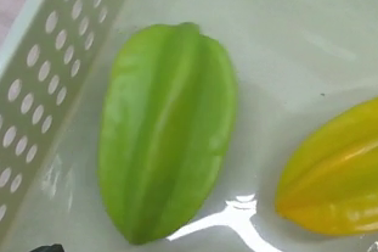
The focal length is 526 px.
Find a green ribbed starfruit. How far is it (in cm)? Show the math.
Position in the image: (167, 128)
Edges: (153, 240), (179, 24)
Apparent size = sqrt((179 - 153)^2 + (240 - 24)^2) = 218 px
Actual size: about 9.4 cm
Distance from the camera = focal length * actual size / apparent size = 526 * 9.4 / 218 = 22.7 cm
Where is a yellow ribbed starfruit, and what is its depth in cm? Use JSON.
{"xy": [372, 164], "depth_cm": 22.9}
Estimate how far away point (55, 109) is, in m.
0.241
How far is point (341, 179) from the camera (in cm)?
23.1
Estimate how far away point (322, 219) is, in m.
0.237
